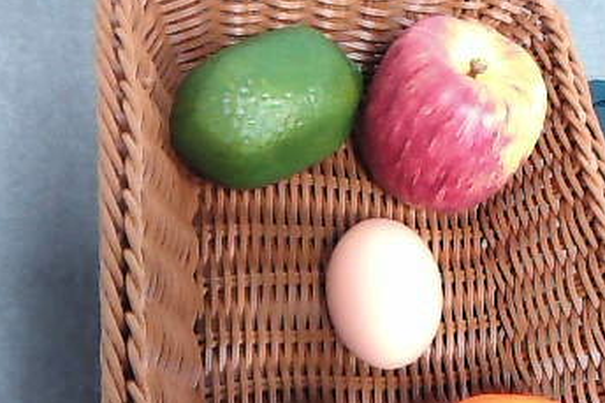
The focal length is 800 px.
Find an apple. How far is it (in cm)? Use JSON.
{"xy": [456, 109], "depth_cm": 29.6}
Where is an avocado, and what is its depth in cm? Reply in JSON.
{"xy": [268, 106], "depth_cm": 29.1}
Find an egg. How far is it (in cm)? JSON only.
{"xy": [380, 277], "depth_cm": 29.3}
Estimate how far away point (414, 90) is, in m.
0.300
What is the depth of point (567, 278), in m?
0.323
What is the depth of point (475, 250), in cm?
35.5
